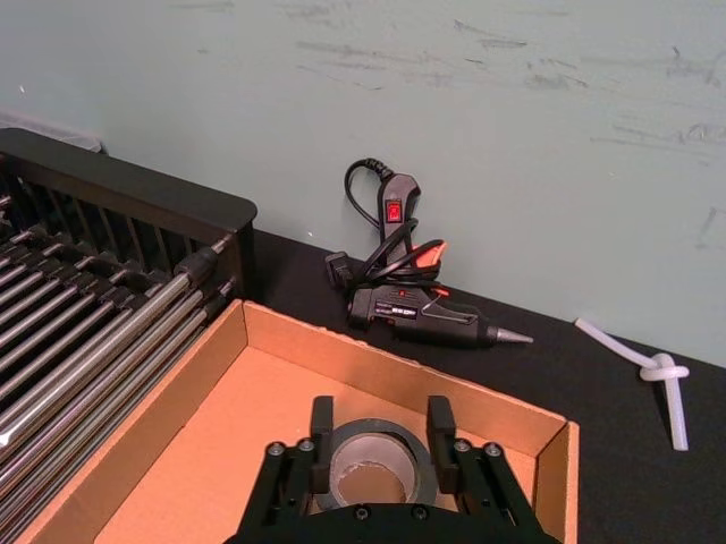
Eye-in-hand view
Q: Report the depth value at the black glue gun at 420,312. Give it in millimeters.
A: roughly 295 millimeters
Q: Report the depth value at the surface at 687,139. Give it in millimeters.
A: roughly 232 millimeters
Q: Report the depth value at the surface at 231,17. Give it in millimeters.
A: roughly 286 millimeters
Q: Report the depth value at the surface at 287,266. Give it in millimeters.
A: roughly 360 millimeters
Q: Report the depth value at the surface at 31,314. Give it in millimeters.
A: roughly 283 millimeters
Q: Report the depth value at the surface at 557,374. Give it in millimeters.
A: roughly 296 millimeters
